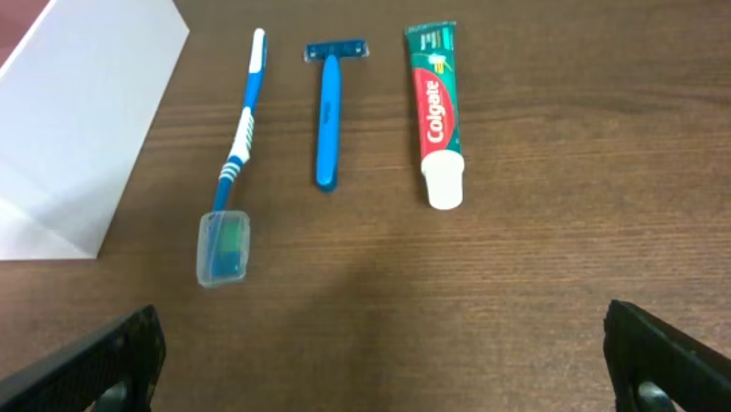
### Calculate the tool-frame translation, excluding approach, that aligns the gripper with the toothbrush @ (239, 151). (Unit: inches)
Move the gripper 3.0 inches left and 0.9 inches down.

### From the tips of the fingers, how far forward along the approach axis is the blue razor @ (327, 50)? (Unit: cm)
That'd be 23.3 centimetres.

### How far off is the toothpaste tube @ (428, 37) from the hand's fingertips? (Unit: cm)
That's about 22.6 centimetres.

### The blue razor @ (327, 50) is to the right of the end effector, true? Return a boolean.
False

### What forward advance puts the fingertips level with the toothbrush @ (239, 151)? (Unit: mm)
159 millimetres more.

